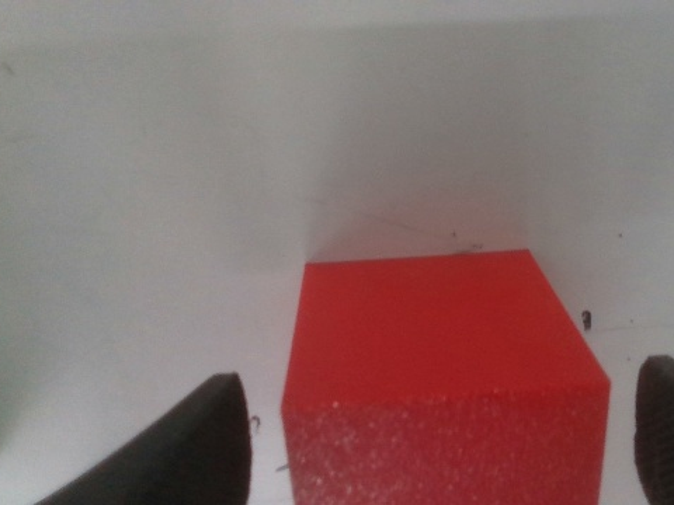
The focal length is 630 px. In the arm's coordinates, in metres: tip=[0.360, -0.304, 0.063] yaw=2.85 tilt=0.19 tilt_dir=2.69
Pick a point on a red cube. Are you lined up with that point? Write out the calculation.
Red cube: pixel (445, 401)
Where the gripper would land: (449, 418)
Error right in the image ≈ -0.004 m
Error up in the image ≈ 0.018 m
Image right, in the arm's axes = (cos(yaw), sin(yaw)) = (cos(2.85), sin(2.85)) = (-0.958, 0.287)
Image up, in the arm's axes = (-sin(yaw), cos(yaw)) = (-0.287, -0.958)
Move = error right × image right + error up × image up = -0.004 × (-0.958, 0.287) + 0.018 × (-0.287, -0.958) = (-0.001, -0.018) m
Target = tip + move = (0.360, -0.304) + (-0.001, -0.018) = (0.359, -0.322) m
Distance to move = √((-0.001)² + (-0.018)²) = 0.018 m
Lined up (within 0.02 m)? 0.018 < 0.02, so yes
